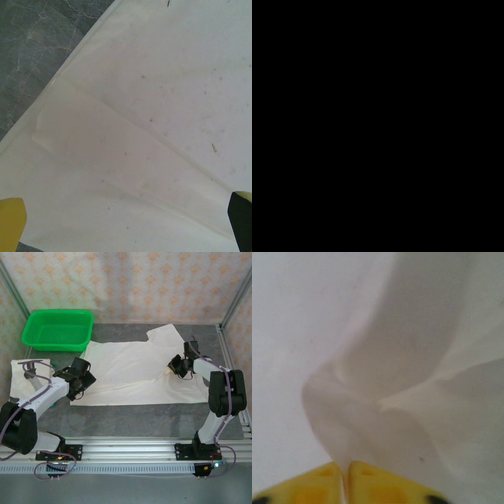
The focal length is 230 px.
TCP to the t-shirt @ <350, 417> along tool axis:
4 cm.
